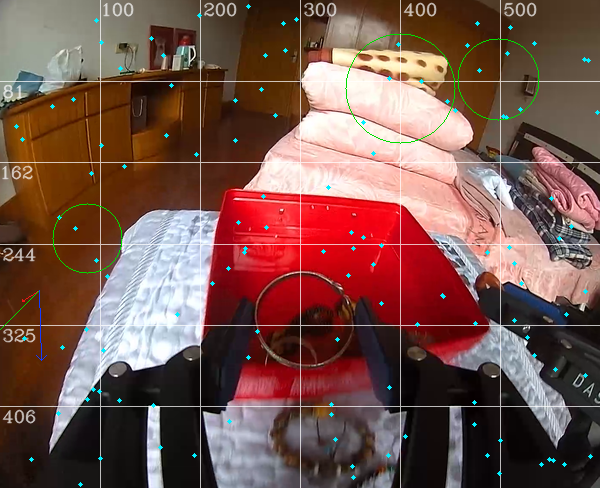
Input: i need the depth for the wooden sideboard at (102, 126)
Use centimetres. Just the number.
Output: 107.9
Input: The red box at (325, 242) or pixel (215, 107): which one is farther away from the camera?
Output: pixel (215, 107)
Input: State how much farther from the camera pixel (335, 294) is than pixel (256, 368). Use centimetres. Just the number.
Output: 15.5
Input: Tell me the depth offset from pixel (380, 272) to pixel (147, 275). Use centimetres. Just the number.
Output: -10.7
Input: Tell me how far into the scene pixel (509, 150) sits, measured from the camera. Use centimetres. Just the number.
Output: 199.8
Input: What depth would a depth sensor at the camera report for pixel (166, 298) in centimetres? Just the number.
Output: 24.4
